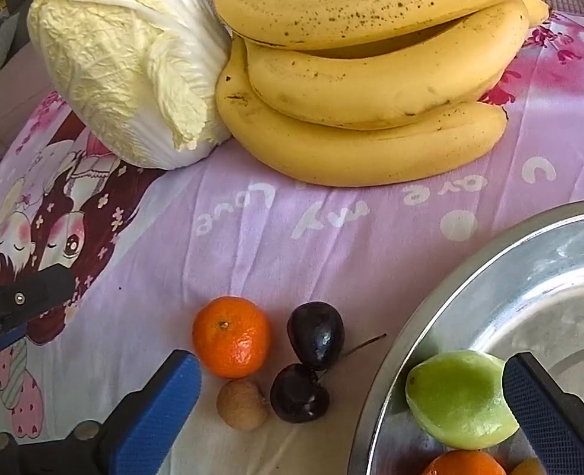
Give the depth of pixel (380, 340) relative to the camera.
16 cm, roughly.
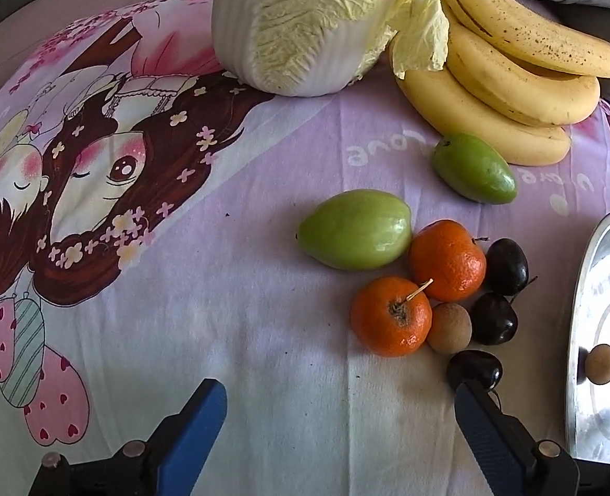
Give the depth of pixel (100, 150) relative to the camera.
19 cm, roughly.
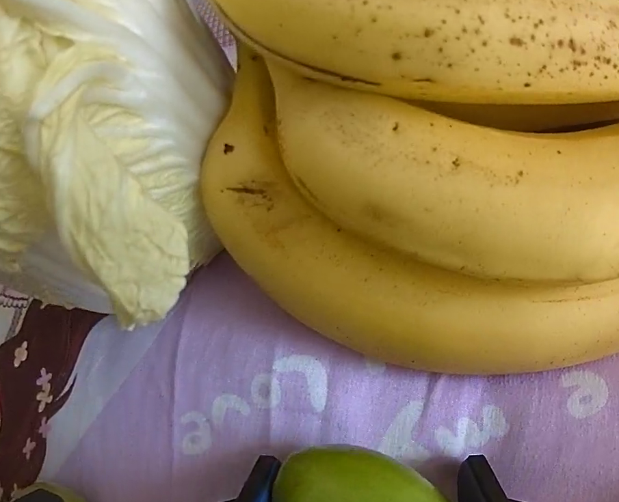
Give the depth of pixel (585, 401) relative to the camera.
10 cm, roughly.
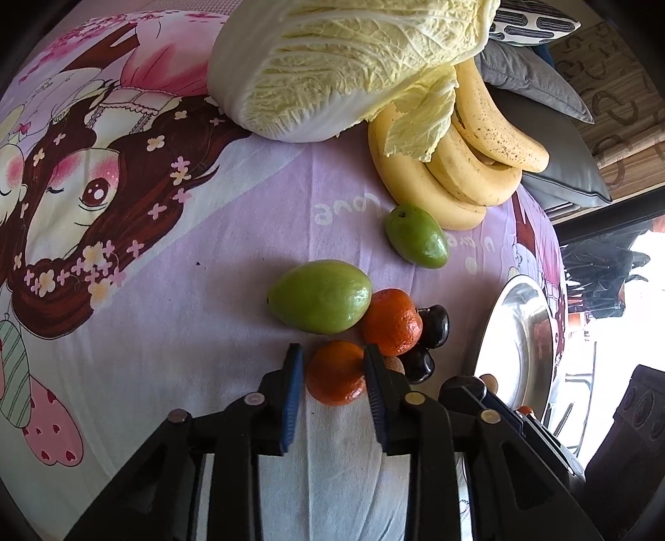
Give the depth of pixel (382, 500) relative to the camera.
14 cm, roughly.
